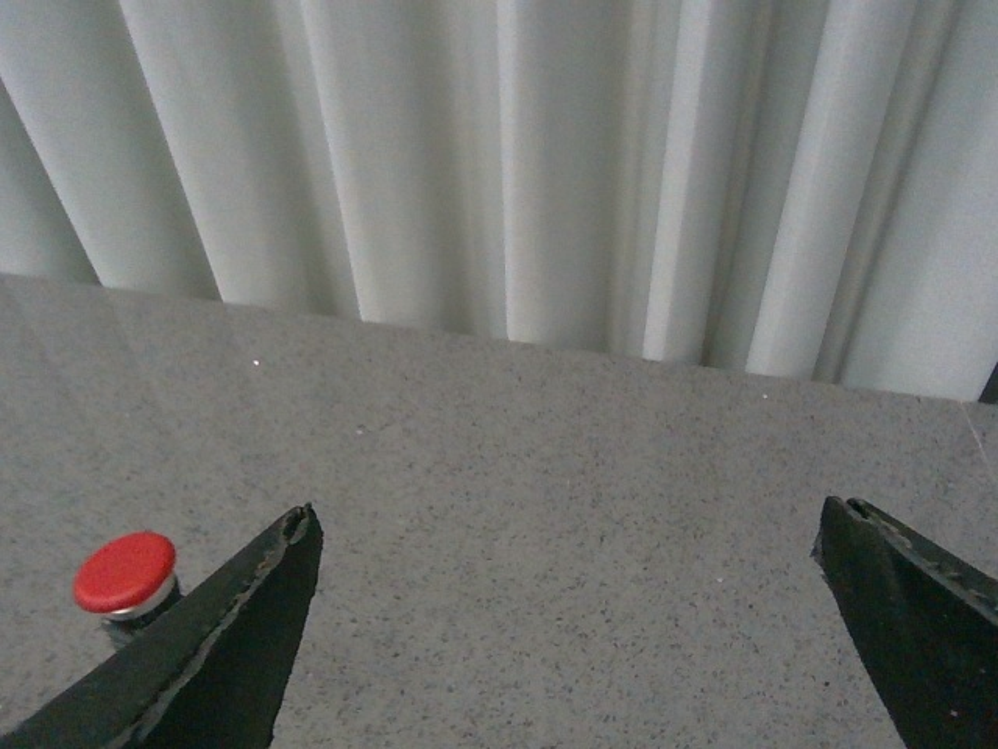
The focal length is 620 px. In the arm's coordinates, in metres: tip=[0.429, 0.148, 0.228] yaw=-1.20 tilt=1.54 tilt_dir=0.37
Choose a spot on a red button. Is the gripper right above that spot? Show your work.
Red button: at (130, 568)
Where the gripper would land: below the picture
Gap right in the picture ≈ -0.169 m
Gap up in the picture ≈ 0.102 m
Picture right, in the arm's axes = (cos(yaw), sin(yaw)) = (cos(-1.20), sin(-1.20)) = (0.362, -0.932)
Picture up, in the arm's axes = (-sin(yaw), cos(yaw)) = (0.932, 0.362)
Move = gap right × picture right + gap up × picture up = -0.169 × (0.362, -0.932) + 0.102 × (0.932, 0.362) = (0.034, 0.194) m
Goal = tip + move = (0.429, 0.148) + (0.034, 0.194) = (0.463, 0.342) m
Length of the move = √(0.034² + 0.194²) = 0.197 m
Lined up (within 0.02 m)? 0.197 ≥ 0.02, so no
